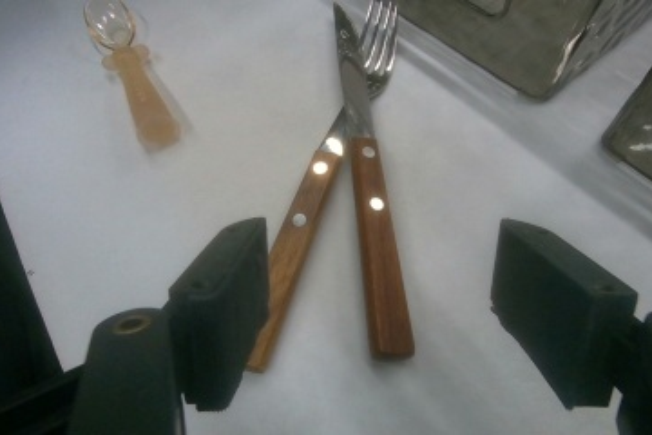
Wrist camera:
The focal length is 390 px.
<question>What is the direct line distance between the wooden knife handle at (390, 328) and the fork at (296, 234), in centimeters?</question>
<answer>Roughly 5 centimeters in a straight line.</answer>
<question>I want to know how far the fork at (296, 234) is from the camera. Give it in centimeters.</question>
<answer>Roughly 16 centimeters from the viewpoint.</answer>
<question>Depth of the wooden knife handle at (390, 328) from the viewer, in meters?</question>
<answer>About 0.14 meters.</answer>
